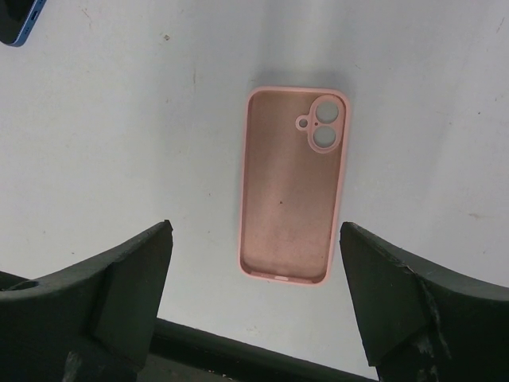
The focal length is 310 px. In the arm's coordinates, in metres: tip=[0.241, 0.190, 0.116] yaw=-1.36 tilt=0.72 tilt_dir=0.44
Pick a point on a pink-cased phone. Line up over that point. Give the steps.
Pink-cased phone: at (294, 143)
Spot straight below the gripper: (283, 190)
Offset right in the image ~ 0.009 m
Offset up in the image ~ 0.037 m
Image right, in the arm's axes = (cos(yaw), sin(yaw)) = (cos(-1.36), sin(-1.36)) = (0.209, -0.978)
Image up, in the arm's axes = (-sin(yaw), cos(yaw)) = (0.978, 0.209)
Move = offset right * image right + offset up * image up = 0.009 * (0.209, -0.978) + 0.037 * (0.978, 0.209) = (0.038, -0.001) m
Goal = tip + move = (0.241, 0.190) + (0.038, -0.001) = (0.279, 0.189) m
Length of the move = sqrt(0.038**2 + (-0.001)**2) = 0.038 m
Lined up to begin with (within 0.02 m)? 0.038 >= 0.02, so no
